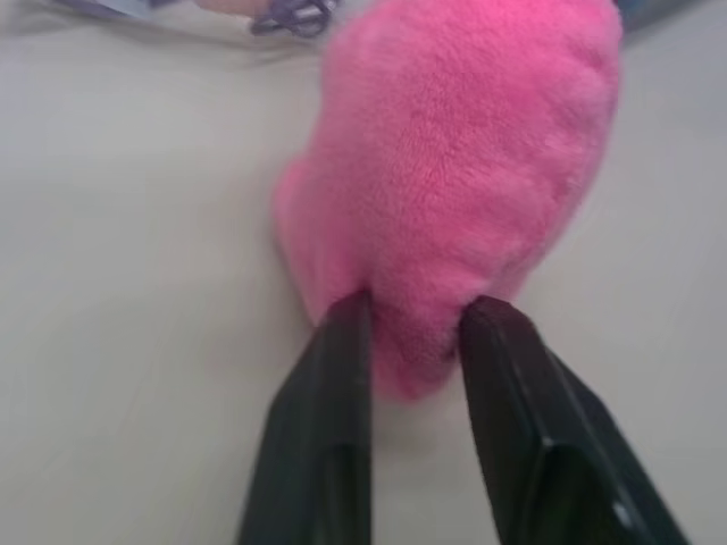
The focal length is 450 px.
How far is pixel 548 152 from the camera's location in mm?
84

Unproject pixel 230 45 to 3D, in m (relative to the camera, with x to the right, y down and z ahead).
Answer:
(-0.065, -0.112, 0.218)

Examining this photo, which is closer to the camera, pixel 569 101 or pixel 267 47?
pixel 569 101

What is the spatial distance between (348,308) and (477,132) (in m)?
0.040

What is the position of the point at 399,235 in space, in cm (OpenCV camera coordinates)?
(0.7, -0.7, 8.5)

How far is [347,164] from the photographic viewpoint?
9.2 centimetres

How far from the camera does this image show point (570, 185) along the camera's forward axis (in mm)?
88

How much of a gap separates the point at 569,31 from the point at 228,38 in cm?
18.9

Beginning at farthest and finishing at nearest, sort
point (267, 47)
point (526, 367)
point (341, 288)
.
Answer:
point (267, 47) → point (341, 288) → point (526, 367)

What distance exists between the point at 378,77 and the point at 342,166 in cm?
1.9

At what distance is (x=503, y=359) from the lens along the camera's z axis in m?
0.070

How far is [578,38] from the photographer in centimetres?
8.1

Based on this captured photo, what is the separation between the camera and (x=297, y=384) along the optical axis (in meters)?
0.068

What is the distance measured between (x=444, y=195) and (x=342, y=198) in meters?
0.023

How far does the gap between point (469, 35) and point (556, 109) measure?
0.021 m

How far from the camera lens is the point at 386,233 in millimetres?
87

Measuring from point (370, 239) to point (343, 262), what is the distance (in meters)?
0.010

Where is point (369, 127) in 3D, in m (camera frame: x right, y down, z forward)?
(0.001, -0.029, 0.087)

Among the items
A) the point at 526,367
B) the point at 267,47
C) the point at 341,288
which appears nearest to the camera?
the point at 526,367

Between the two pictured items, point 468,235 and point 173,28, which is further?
point 173,28

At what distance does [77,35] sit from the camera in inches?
8.74

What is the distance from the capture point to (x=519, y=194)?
8.4 centimetres

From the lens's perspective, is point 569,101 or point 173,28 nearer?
point 569,101
